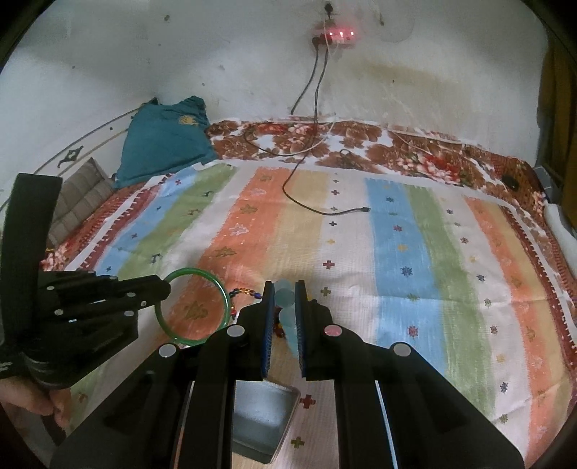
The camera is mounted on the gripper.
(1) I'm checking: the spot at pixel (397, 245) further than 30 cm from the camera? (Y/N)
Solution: Y
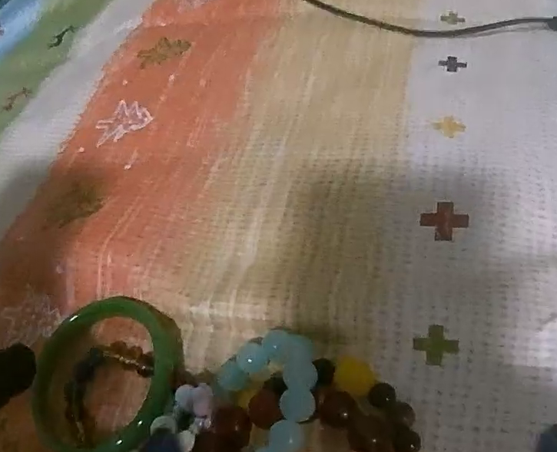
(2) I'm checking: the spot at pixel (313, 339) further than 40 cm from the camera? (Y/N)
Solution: N
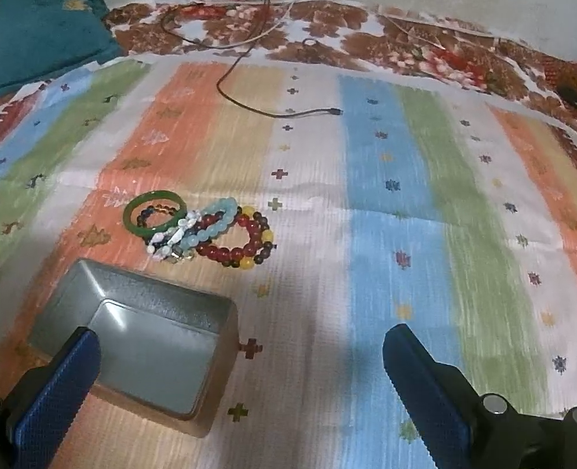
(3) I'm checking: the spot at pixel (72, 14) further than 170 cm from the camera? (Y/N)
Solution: N
